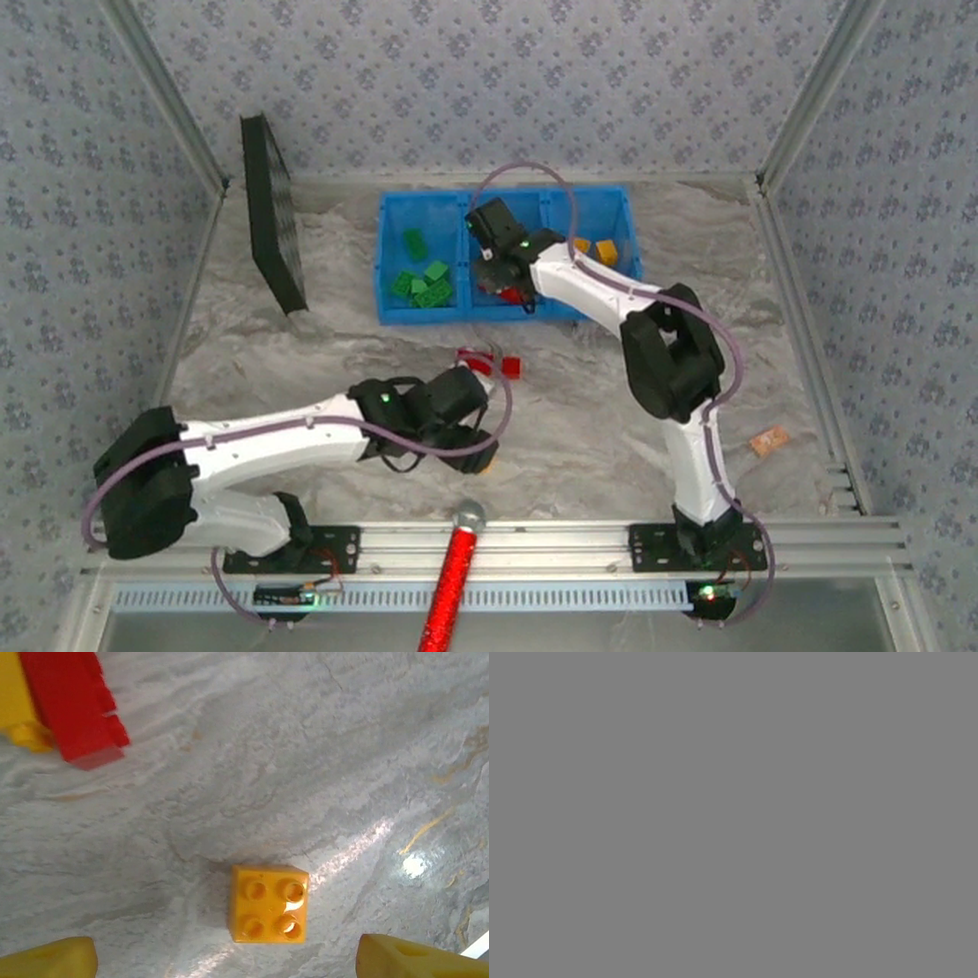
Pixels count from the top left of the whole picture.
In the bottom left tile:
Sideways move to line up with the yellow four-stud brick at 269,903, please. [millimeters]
Looks like 19 millimeters right.

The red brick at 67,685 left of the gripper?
Yes.

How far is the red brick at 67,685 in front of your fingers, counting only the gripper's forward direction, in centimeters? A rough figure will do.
6 centimeters more.

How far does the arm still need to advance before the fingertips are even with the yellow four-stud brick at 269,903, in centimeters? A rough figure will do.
5 centimeters along the approach axis.

